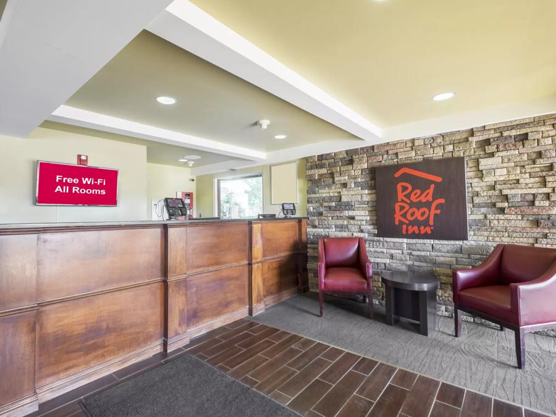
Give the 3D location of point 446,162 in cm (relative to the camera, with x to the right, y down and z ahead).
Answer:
(212, -58, 354)

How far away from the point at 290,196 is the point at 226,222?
211cm

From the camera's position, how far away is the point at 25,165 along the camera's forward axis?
150 inches

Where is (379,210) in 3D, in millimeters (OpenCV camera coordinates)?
(1457, 35, 4047)

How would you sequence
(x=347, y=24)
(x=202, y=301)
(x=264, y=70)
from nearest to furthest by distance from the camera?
(x=347, y=24) < (x=264, y=70) < (x=202, y=301)

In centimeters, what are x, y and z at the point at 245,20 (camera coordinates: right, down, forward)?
(-20, -119, 178)

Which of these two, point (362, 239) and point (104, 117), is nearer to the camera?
point (104, 117)

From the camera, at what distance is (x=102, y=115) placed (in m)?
3.39

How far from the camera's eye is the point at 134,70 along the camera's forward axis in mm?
2375

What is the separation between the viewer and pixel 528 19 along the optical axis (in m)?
1.80

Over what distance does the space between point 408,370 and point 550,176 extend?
254 centimetres

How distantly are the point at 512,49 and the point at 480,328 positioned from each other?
2.81 metres

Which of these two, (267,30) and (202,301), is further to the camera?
(202,301)

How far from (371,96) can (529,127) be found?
5.86 feet

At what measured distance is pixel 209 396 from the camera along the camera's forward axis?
2012 millimetres

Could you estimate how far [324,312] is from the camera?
372cm

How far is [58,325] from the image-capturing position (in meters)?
2.10

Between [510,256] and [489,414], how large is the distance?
71.0 inches

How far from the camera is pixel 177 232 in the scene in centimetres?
279

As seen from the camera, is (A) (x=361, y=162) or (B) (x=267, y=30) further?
(A) (x=361, y=162)

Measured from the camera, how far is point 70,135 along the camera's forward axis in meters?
4.13

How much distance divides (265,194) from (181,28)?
13.9 feet

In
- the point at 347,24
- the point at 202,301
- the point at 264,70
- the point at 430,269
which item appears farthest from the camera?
the point at 430,269
